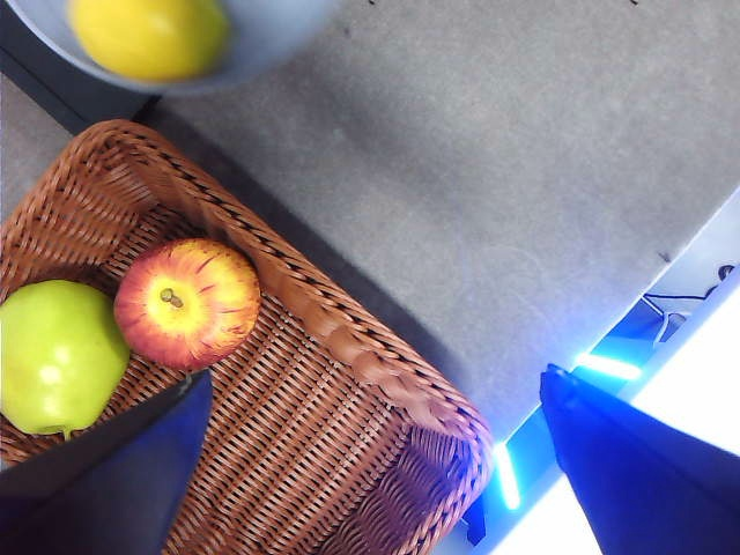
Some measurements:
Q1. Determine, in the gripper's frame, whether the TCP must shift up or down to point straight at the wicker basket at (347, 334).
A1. Down

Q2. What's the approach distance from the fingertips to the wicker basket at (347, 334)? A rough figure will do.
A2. ~16 cm

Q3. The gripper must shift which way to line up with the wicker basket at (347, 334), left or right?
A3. Left

